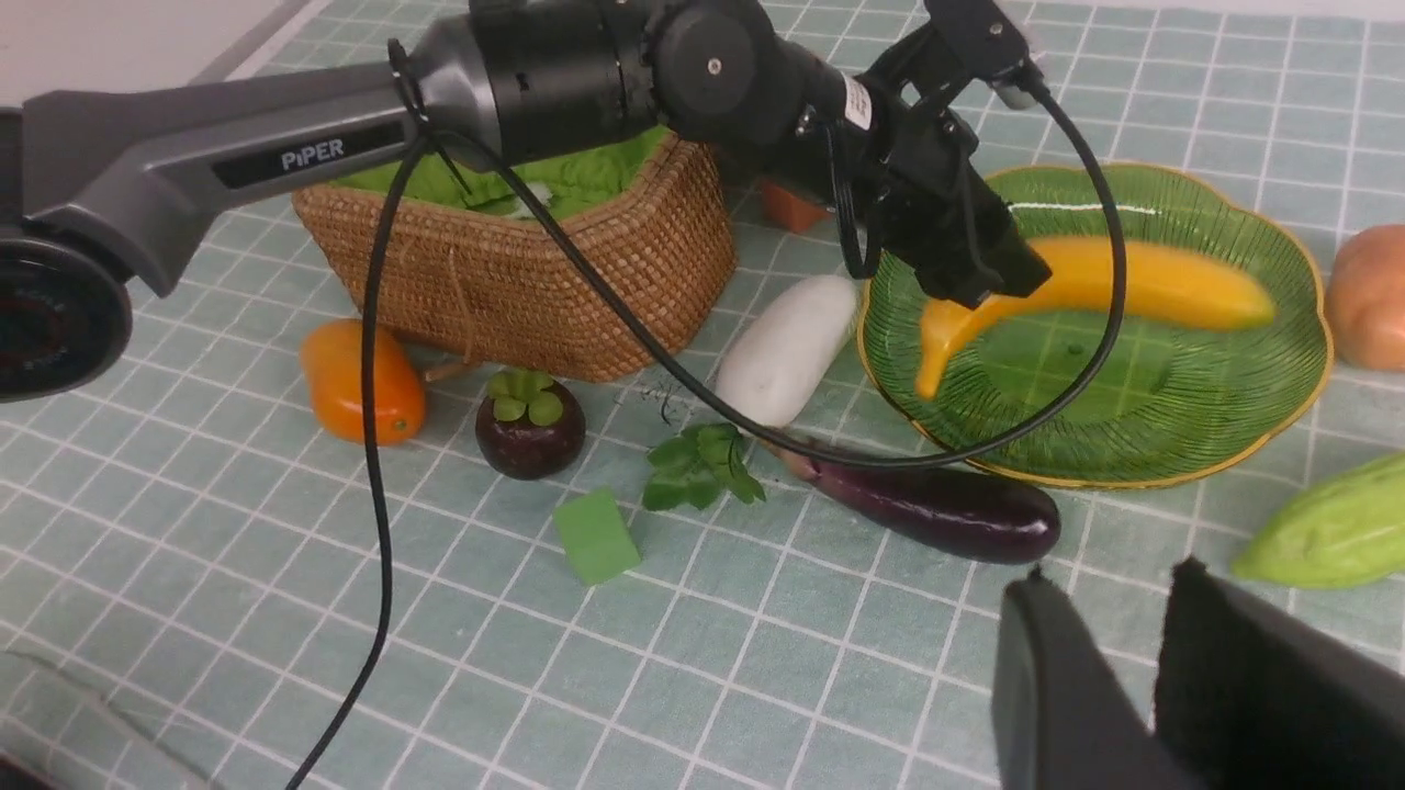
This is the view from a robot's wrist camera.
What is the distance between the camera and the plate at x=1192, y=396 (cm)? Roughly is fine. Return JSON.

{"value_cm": 56}

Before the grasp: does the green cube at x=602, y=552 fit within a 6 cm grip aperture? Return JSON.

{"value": true}

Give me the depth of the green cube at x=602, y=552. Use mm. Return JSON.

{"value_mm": 544}

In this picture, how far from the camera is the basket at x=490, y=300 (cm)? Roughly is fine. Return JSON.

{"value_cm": 62}

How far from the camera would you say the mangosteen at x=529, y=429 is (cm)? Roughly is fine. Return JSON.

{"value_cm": 58}

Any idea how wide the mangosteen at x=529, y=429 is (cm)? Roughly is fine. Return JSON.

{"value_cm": 6}

